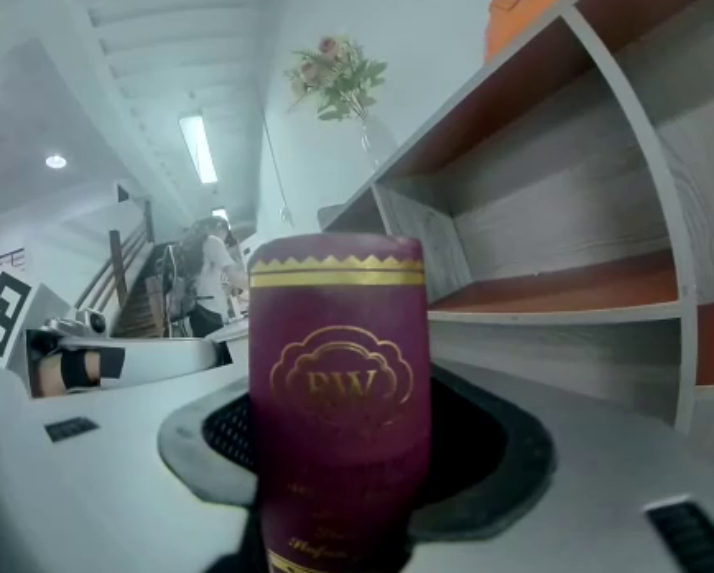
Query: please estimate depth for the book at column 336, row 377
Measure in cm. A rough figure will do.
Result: 5 centimeters
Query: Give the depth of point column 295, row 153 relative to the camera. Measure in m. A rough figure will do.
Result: 1.14 meters
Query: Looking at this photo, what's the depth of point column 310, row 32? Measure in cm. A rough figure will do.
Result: 60 centimeters
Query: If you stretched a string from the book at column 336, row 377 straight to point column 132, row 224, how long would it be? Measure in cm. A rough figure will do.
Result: 481 centimeters
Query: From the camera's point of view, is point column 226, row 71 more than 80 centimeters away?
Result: yes
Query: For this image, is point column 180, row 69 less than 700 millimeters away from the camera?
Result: no
